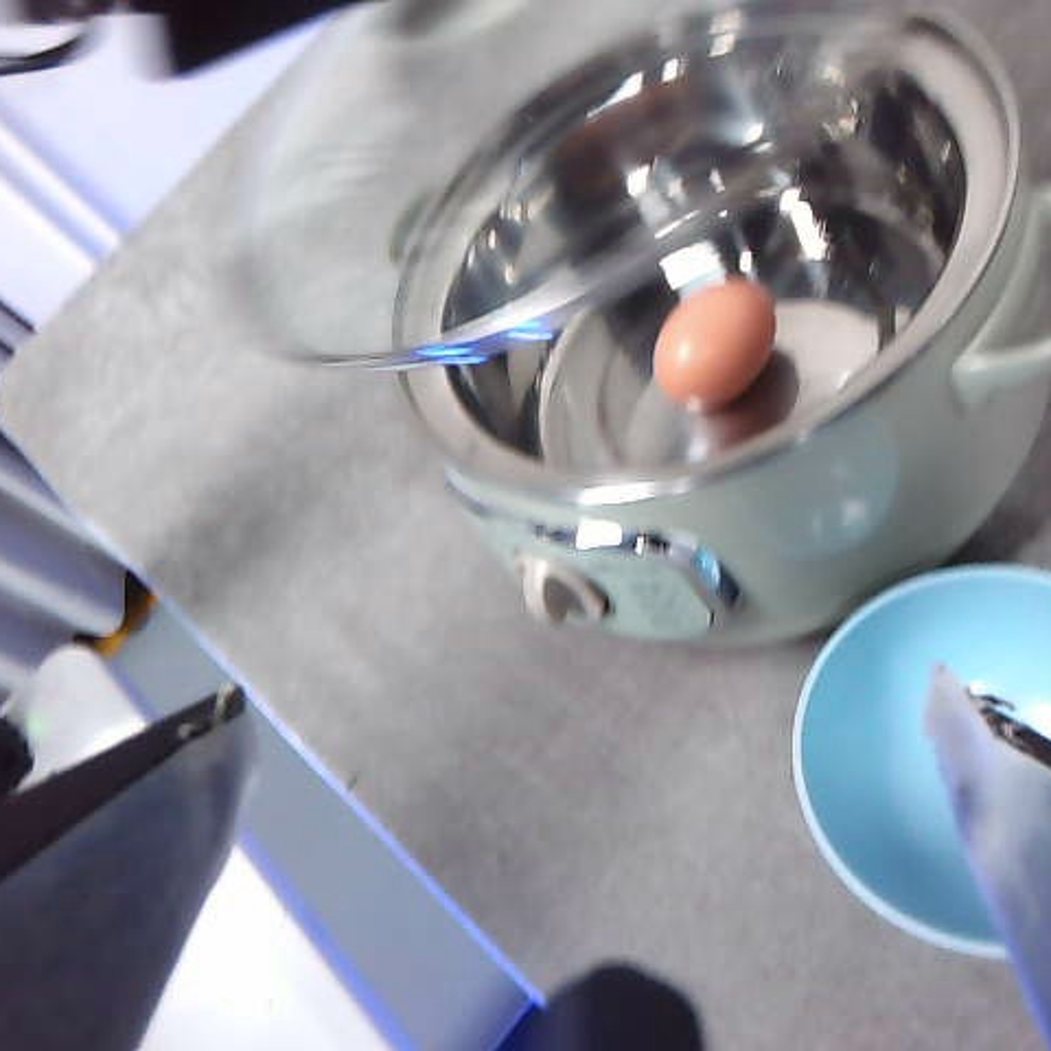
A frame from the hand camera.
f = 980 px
Where should a robot be, right or left of the brown egg at pixel (712, 349), to push it away from the side edge of the picture it's nearest? right
Would pulling the blue plate at pixel (1045, 644) to the left bring it closer to the centre of the photo? yes
